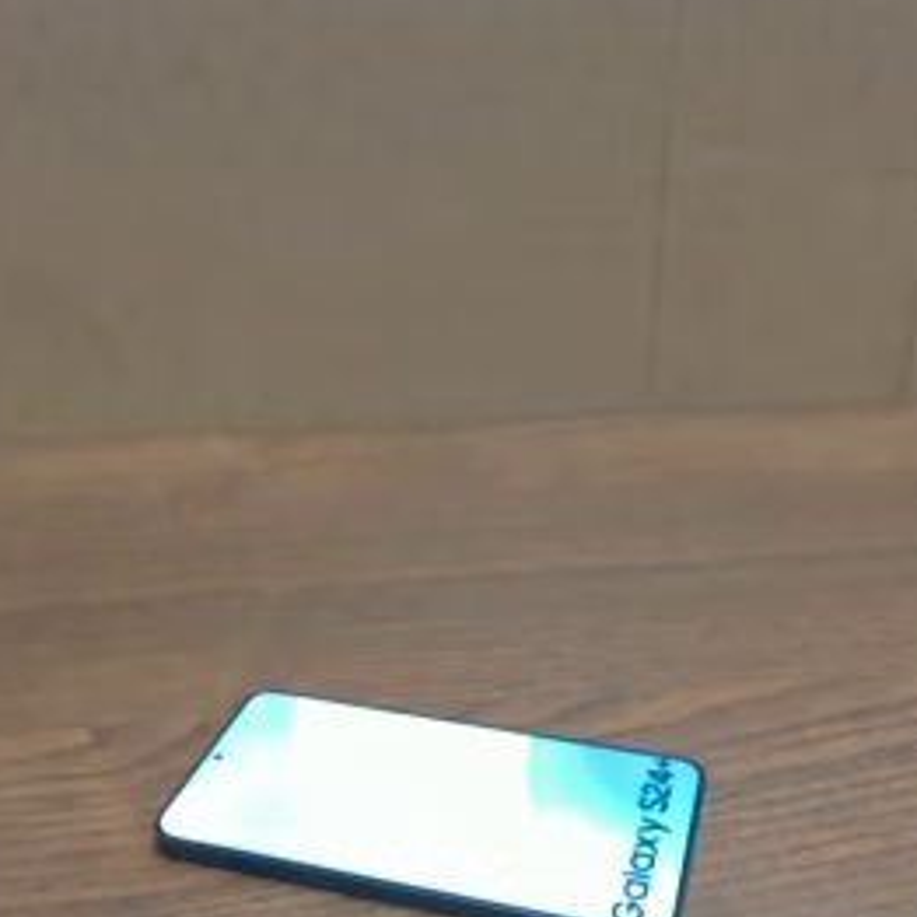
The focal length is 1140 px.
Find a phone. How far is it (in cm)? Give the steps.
Pixel: (435, 817)
Opposite edges: (196, 763), (690, 862)
Apparent size = √((690 - 196)² + (862 - 763)²) = 504 px
True size ≈ 15.9 cm
Distance = focal length · true size / apparent size = 1140 · 15.9 / 504 = 36.0 cm
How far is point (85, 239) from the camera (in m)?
0.560
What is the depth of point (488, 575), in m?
0.485
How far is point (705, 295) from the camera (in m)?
0.609
